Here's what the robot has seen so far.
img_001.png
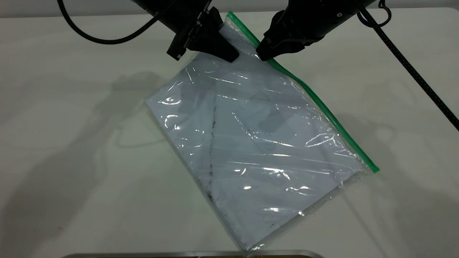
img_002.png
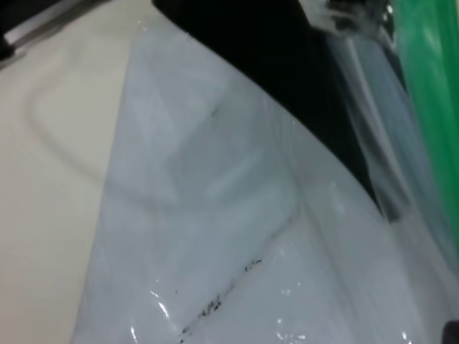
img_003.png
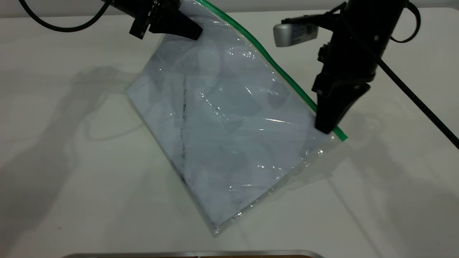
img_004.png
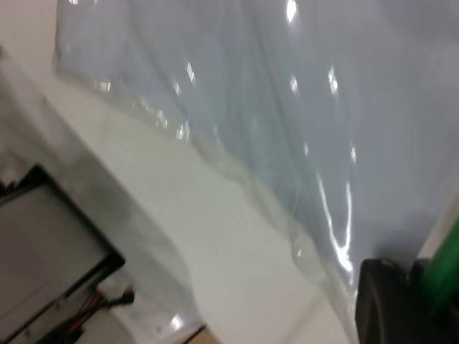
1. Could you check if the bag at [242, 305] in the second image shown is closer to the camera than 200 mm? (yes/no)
No
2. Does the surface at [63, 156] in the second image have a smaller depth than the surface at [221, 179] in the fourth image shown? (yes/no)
No
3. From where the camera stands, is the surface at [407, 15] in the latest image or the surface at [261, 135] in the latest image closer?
The surface at [407, 15] in the latest image
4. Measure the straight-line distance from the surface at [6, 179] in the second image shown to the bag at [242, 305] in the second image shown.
About 142 mm
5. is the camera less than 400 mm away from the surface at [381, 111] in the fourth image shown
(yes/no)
Yes
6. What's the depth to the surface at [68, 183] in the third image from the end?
About 311 mm
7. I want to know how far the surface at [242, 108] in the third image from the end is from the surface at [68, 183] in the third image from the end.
About 95 mm
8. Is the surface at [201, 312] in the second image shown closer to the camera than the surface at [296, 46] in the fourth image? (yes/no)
No
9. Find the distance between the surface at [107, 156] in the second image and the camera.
About 309 mm
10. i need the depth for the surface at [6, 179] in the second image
About 323 mm
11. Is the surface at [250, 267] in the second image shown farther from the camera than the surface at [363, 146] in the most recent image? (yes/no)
Yes
